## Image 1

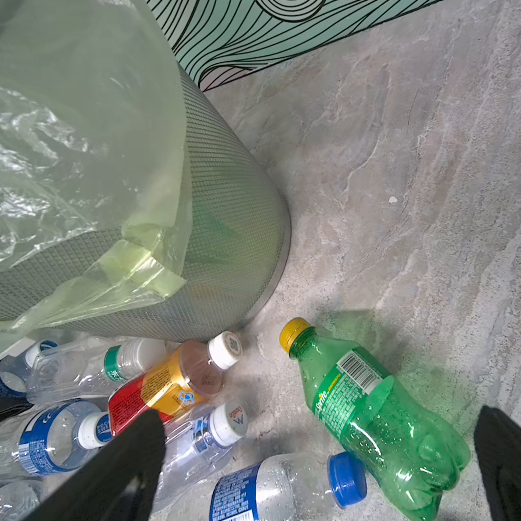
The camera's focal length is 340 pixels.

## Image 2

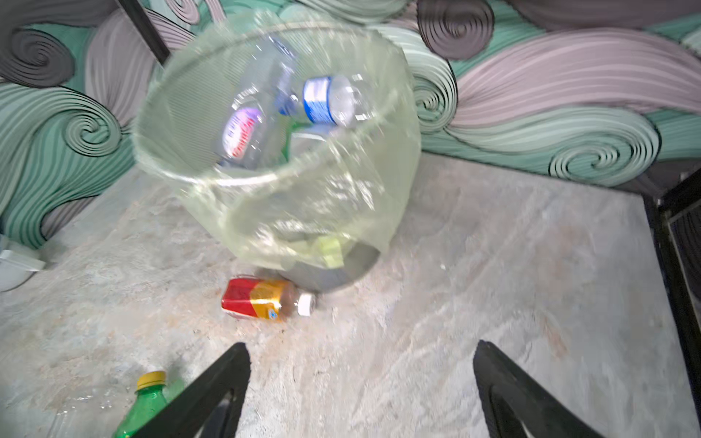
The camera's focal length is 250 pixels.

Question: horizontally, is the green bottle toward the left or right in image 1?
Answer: right

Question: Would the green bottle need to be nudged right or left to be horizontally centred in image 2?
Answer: right

